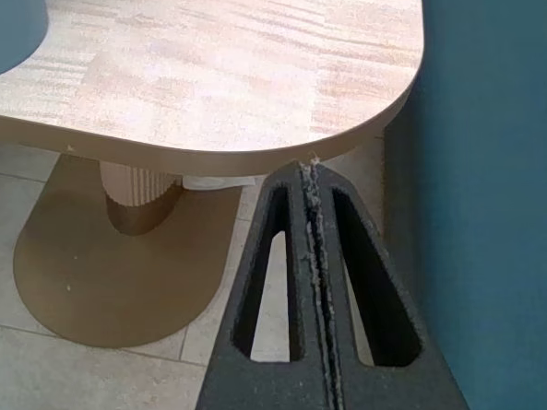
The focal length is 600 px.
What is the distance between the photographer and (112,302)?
3.527 ft

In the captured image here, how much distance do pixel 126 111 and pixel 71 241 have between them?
891mm

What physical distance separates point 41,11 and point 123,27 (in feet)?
0.159

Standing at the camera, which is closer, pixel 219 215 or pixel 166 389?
pixel 166 389

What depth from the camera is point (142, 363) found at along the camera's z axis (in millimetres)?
993

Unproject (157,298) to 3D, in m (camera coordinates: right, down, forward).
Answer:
(-0.216, 0.172, 1.091)

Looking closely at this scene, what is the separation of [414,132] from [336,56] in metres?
0.454

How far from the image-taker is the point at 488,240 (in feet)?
2.174

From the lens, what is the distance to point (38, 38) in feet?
1.110

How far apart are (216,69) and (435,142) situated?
0.468 m

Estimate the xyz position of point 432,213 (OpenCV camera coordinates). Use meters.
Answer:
(0.181, 0.009, 0.689)

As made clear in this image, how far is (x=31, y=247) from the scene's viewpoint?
3.686ft

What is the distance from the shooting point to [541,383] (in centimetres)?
57.0

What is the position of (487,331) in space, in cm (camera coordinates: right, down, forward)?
(21.2, 12.6, 59.7)

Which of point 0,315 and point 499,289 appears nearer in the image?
point 499,289

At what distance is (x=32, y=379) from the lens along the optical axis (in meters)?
0.952

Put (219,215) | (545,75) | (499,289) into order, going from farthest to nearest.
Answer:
(219,215) → (545,75) → (499,289)

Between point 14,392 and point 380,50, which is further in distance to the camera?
point 14,392

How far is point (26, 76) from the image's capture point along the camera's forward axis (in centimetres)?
32.4

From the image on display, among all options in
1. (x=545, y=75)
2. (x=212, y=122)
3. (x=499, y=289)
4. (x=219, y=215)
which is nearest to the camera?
(x=212, y=122)

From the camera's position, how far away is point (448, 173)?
28.15 inches

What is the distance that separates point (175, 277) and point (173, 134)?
840 millimetres

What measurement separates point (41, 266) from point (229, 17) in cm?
85.8
